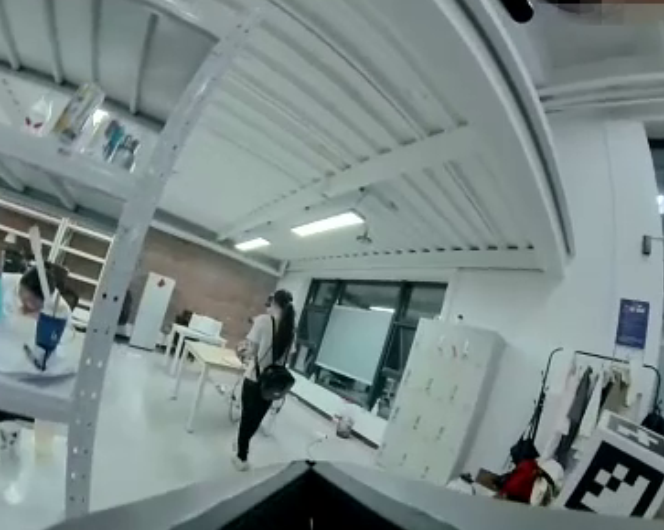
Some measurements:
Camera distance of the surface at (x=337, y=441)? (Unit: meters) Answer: 3.137m
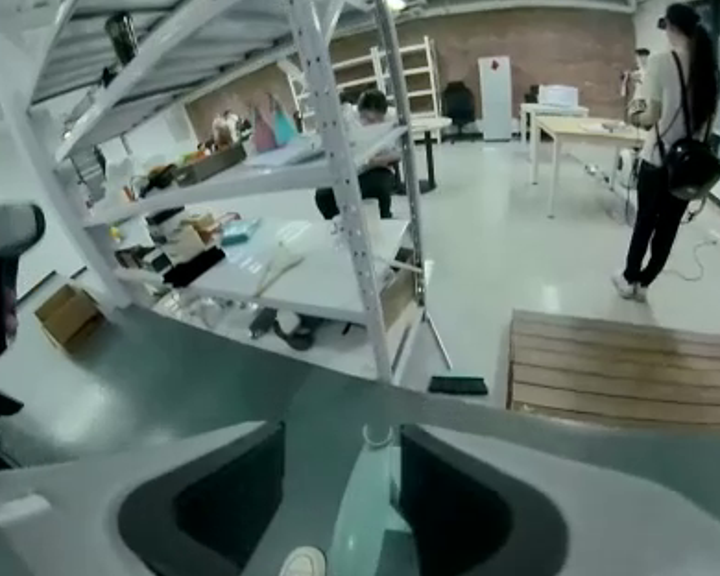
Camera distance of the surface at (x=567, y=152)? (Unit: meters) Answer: 3.464m
